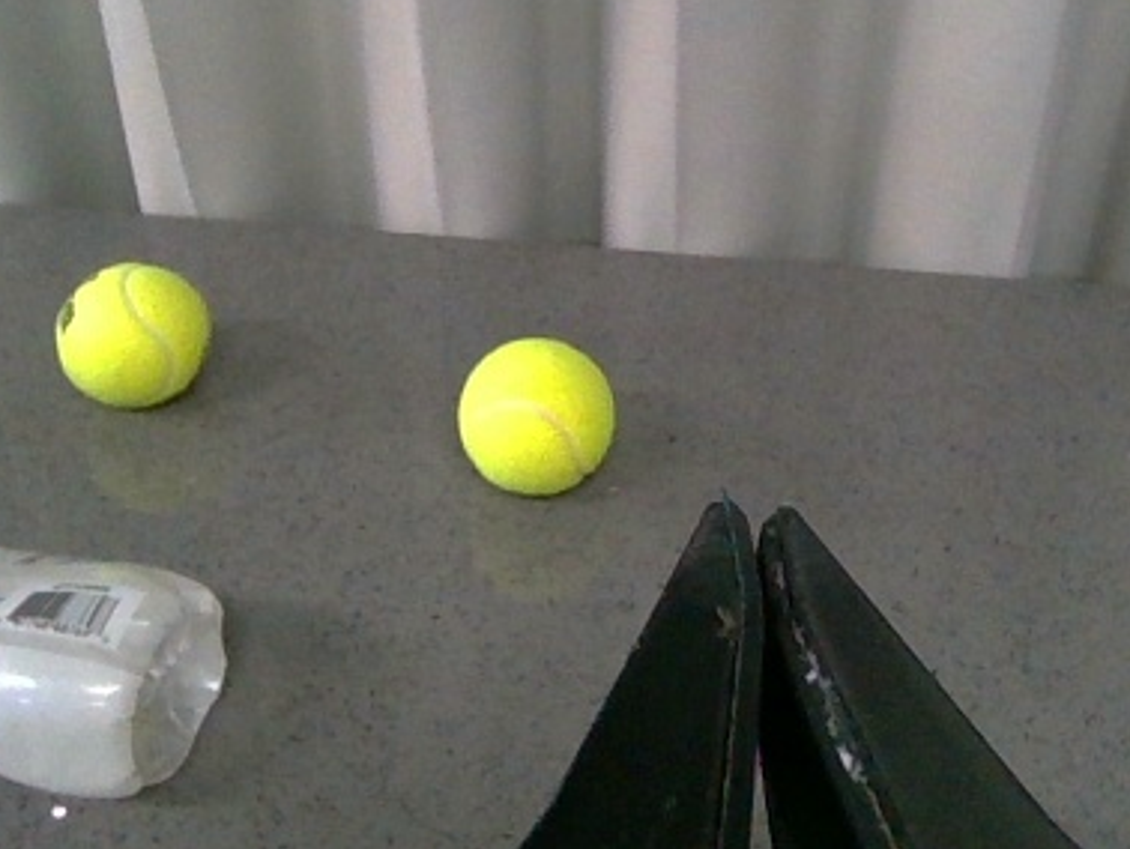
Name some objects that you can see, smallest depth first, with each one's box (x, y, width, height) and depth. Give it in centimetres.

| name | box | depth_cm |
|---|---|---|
| yellow tennis ball | [457, 338, 159, 158] | 49.1 |
| yellow tennis ball | [57, 263, 155, 147] | 53.9 |

